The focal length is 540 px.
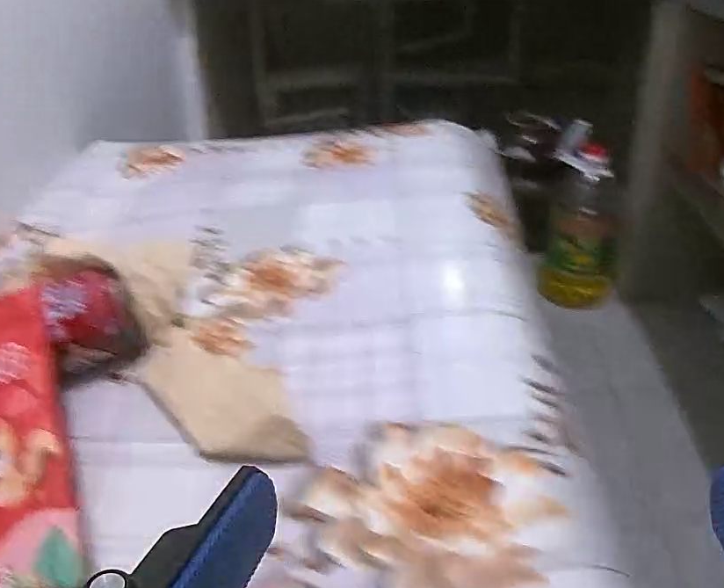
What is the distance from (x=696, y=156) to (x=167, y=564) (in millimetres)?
983

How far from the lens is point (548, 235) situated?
1.06 m

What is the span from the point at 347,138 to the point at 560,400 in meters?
0.45

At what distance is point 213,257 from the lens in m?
0.43

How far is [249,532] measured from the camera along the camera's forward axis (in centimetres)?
9.7

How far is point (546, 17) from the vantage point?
1185 millimetres

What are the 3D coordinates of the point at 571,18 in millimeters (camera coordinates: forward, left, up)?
(1175, -490, 715)

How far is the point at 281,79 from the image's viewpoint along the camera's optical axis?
150.3 cm

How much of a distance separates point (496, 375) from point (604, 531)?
10.6 centimetres

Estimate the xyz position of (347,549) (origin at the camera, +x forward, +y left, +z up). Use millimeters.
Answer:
(214, 11, -108)

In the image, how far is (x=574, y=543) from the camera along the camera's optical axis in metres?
0.20

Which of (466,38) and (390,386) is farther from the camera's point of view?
(466,38)

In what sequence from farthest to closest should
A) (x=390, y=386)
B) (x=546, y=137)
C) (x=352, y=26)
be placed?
(x=352, y=26) > (x=546, y=137) > (x=390, y=386)

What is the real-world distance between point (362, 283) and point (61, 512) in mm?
247

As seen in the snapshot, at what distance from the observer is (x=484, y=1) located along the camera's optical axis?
3.867 ft

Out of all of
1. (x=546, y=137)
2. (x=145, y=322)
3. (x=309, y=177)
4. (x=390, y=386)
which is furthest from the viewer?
(x=546, y=137)

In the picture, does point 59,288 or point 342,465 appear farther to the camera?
point 59,288

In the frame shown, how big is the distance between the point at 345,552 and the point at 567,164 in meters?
0.95

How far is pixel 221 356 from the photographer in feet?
1.08

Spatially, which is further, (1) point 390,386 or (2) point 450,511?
(1) point 390,386

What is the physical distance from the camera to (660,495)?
67.4cm

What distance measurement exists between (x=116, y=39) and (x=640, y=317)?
117.6cm

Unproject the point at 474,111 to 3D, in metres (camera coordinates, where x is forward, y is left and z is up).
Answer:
(1.356, -0.279, 0.487)
